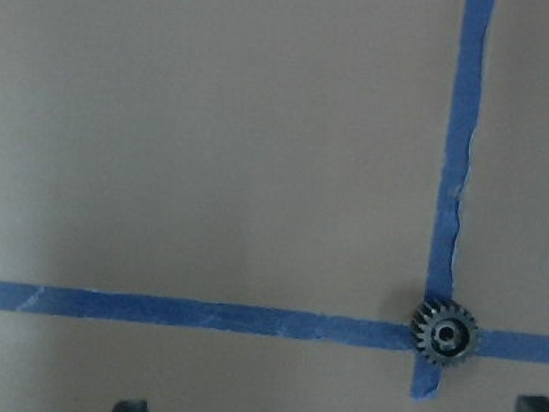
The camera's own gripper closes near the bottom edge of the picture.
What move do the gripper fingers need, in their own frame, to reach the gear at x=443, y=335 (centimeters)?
Right 4 cm, up 0 cm, forward 5 cm.
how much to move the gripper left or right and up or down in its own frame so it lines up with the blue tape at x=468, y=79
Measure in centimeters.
Right 5 cm, up 9 cm.
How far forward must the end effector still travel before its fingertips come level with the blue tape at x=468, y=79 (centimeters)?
About 6 cm.
